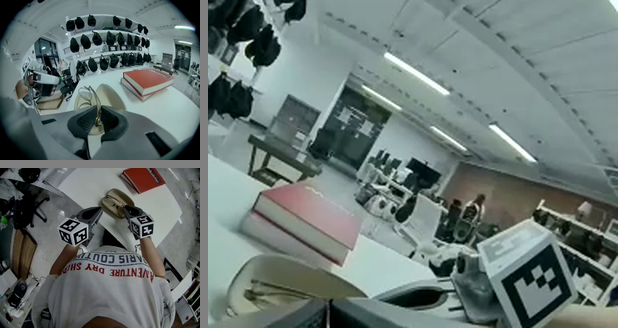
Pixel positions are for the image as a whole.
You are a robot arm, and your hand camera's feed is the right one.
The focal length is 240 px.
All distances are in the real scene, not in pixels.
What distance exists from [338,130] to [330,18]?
1.952 m

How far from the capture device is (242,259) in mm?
244

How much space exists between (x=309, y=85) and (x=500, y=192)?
4056mm

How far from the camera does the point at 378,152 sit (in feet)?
14.056

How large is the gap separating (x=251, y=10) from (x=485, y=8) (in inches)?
88.04

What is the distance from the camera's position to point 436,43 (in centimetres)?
339.1

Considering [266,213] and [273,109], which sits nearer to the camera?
[266,213]

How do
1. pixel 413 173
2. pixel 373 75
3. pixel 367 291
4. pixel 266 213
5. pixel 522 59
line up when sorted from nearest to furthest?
pixel 266 213
pixel 367 291
pixel 522 59
pixel 373 75
pixel 413 173

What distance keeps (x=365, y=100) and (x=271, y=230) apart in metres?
3.990

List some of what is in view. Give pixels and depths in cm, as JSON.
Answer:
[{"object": "case", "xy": [277, 288], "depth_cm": 20.8}]

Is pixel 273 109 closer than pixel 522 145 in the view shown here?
Yes

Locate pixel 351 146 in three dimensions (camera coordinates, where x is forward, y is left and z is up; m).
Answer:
(4.077, 1.034, 0.313)

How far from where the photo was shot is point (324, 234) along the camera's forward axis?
1.084 feet

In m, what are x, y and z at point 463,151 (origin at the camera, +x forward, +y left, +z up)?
(4.713, -0.935, 0.237)

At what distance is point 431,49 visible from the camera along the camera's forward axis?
3.570 meters

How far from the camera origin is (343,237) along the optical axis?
1.173ft

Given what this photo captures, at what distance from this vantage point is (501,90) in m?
3.708

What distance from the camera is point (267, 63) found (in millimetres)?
1384
